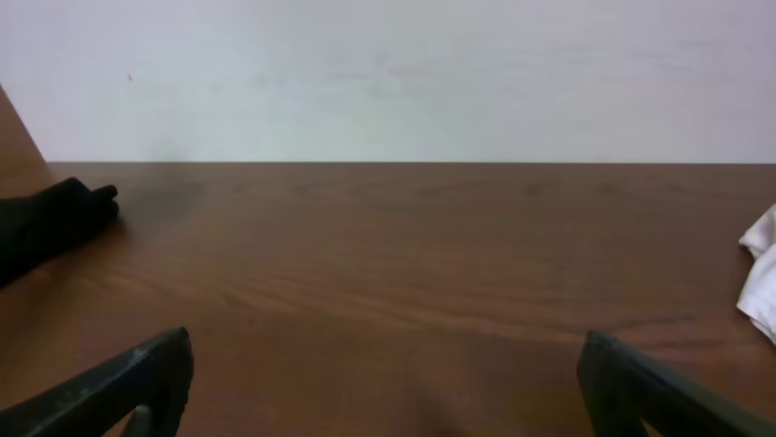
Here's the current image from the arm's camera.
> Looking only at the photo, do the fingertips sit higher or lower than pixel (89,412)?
Higher
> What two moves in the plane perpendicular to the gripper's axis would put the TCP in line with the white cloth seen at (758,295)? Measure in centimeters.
Right by 27.5 centimeters, down by 10.1 centimeters
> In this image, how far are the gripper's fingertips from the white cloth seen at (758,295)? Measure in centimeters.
Roughly 33.8 centimeters
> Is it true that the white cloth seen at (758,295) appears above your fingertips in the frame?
Yes
